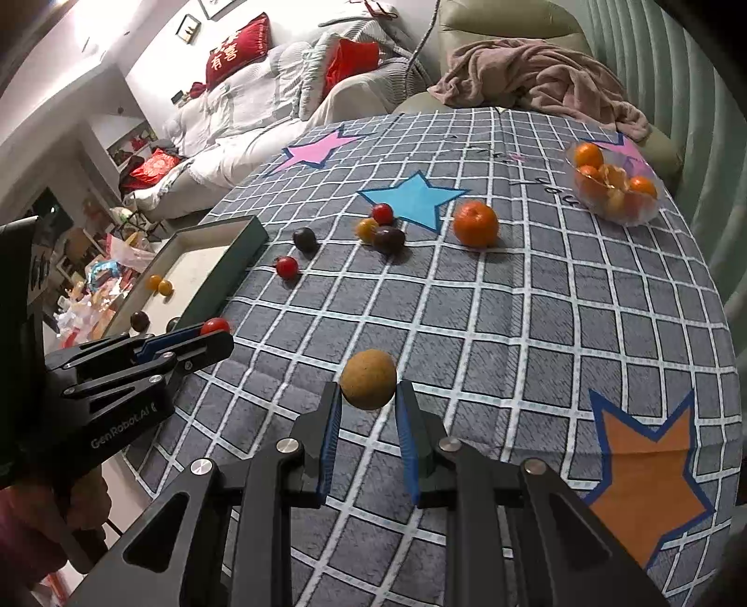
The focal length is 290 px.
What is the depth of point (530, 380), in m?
0.15
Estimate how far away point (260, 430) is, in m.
0.18
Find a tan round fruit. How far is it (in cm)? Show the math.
Location: (368, 379)
Edges: (356, 407), (382, 351)
Apparent size = √((382 − 356)² + (407 − 351)²) = 62 px
Real size ≈ 2.6 cm
Depth = focal length × real size ÷ apparent size = 290 × 2.6 ÷ 62 = 12.2 cm
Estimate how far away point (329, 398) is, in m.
0.10
